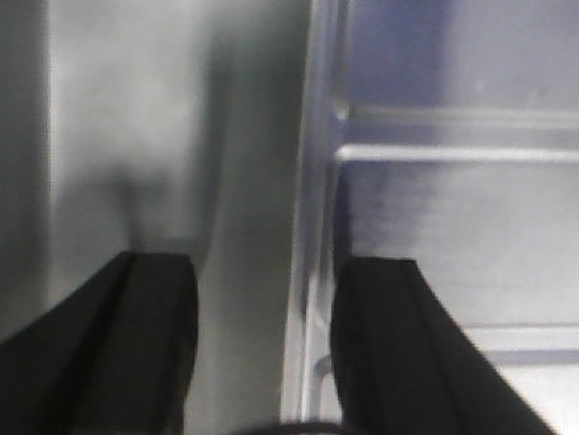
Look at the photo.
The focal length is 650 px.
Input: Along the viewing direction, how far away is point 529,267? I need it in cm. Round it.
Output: Depth: 14 cm.
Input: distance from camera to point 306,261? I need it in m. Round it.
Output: 0.13 m or so.
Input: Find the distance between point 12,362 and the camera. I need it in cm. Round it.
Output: About 8 cm.
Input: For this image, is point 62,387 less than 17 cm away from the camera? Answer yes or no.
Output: Yes
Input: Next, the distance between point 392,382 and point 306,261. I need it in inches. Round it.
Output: The distance is about 2 in.
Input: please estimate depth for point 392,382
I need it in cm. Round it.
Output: Its depth is about 8 cm.
